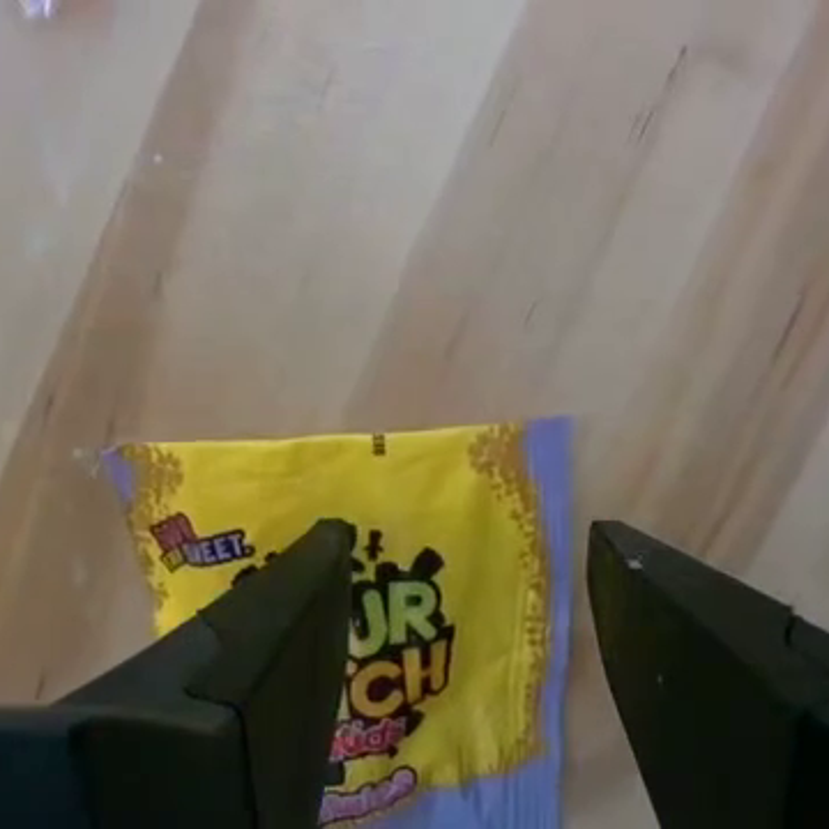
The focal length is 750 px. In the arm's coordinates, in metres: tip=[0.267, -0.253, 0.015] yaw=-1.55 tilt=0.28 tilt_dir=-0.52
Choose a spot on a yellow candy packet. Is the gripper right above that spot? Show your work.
Yellow candy packet: pixel (452, 496)
Spot straight below the gripper: (457, 530)
Offset right in the picture ≈ -0.001 m
Offset up in the picture ≈ 0.006 m
Picture right, in the arm's axes = (cos(yaw), sin(yaw)) = (cos(-1.55), sin(-1.55)) = (0.021, -1.000)
Picture up, in the arm's axes = (-sin(yaw), cos(yaw)) = (1.000, 0.021)
Move = offset right × picture right + offset up × picture up = -0.001 × (0.021, -1.000) + 0.006 × (1.000, 0.021) = (0.006, 0.001) m
Goal = tip + move = (0.267, -0.253) + (0.006, 0.001) = (0.273, -0.252) m
Length of the move = √(0.006² + 0.001²) = 0.006 m
Lined up (within 0.02 m)? 0.006 < 0.02, so yes
